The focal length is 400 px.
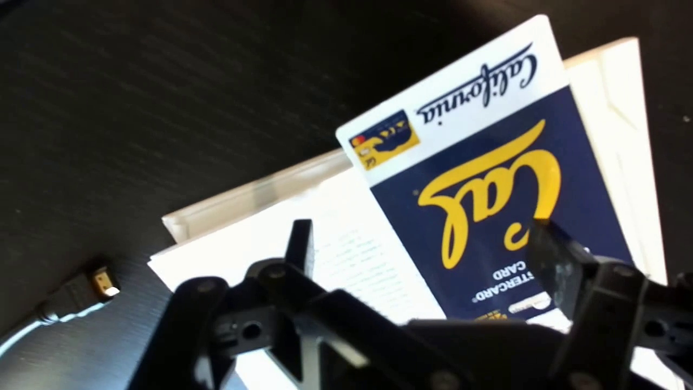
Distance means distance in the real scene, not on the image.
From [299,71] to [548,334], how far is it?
0.13 meters

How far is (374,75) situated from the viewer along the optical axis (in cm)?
16.6

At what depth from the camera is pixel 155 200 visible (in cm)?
19.2

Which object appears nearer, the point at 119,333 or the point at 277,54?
the point at 277,54

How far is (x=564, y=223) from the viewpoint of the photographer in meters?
0.18

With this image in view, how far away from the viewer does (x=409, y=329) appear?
0.311 feet

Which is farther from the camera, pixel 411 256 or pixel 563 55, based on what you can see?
pixel 411 256

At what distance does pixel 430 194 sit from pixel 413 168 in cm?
1.5

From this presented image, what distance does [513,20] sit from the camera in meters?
0.16

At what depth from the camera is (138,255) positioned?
204 mm

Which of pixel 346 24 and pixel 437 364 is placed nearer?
pixel 437 364

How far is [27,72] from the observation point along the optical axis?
17.1cm

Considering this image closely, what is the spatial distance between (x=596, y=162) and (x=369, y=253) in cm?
10.8

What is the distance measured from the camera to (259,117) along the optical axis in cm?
17.5

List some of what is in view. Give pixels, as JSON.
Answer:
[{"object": "cable plug", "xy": [97, 284]}]

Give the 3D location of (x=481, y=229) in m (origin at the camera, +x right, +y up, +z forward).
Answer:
(0.061, -0.015, 0.185)

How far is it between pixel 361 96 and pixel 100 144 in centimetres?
12.1

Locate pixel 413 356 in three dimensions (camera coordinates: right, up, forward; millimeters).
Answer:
(12, -30, 74)
